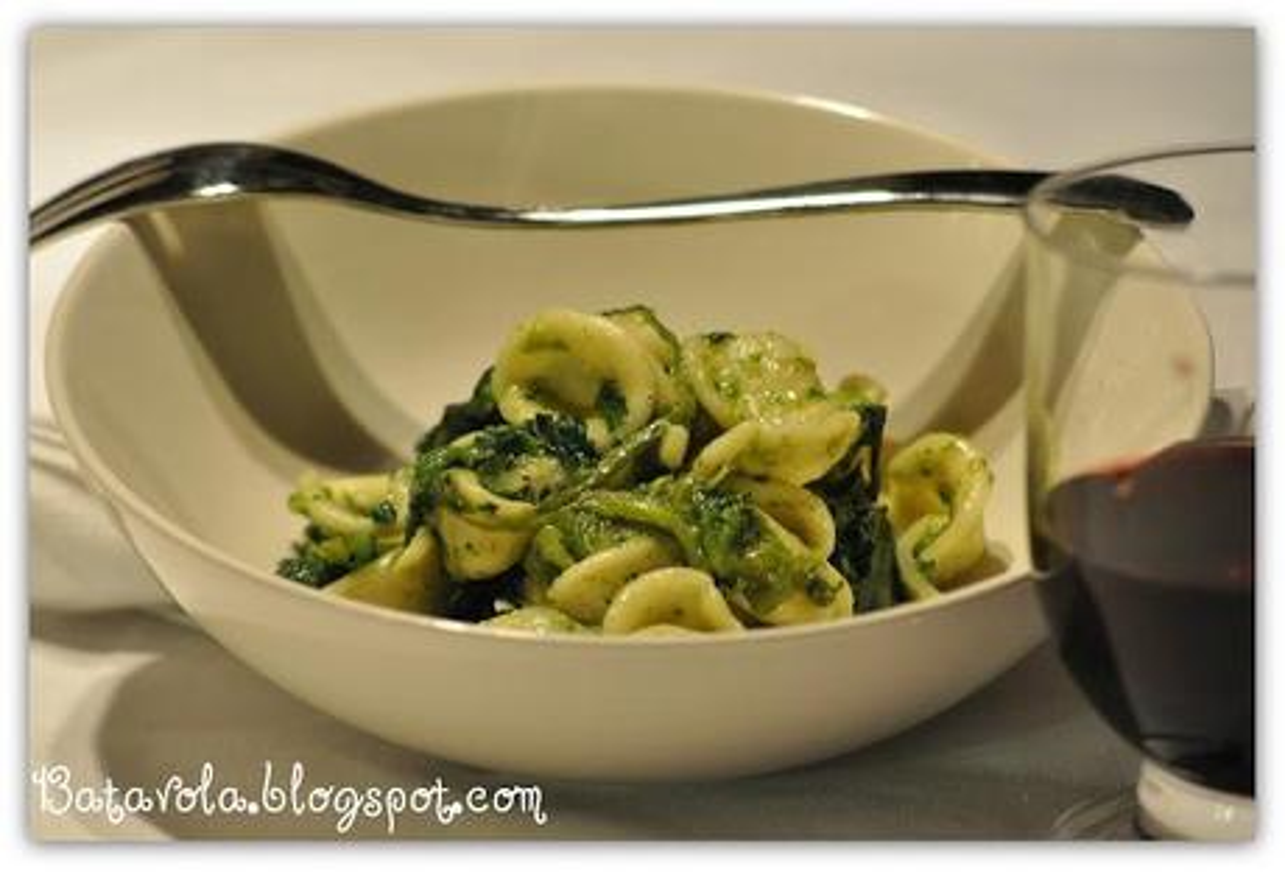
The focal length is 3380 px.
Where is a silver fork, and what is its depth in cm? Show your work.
Position in the image: (364, 194)
Edges: (46, 202), (1185, 202)
Span in pixels = 1185 - 46 = 1139 px
Real span ≈ 21.0 cm
Distance = focal length * real span / span in pixels = 3380 * 21.0 / 1139 = 62.3 cm
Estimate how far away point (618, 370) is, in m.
0.563
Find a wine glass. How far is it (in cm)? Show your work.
Position in the image: (1149, 482)
Edges: (1132, 157), (1166, 834)
Span in pixels = sqrt((1166 - 1132)^2 + (834 - 157)^2) = 678 px
Real span ≈ 10.0 cm
Distance = focal length * real span / span in pixels = 3380 * 10.0 / 678 = 49.9 cm
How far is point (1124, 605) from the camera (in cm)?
49.1
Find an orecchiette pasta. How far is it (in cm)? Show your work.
Position in the image: (649, 493)
Edges: (291, 504), (990, 482)
Span in pixels = sqrt((990 - 291)^2 + (504 - 482)^2) = 699 px
Real span ≈ 11.3 cm
Distance = focal length * real span / span in pixels = 3380 * 11.3 / 699 = 54.6 cm
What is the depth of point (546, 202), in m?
0.661
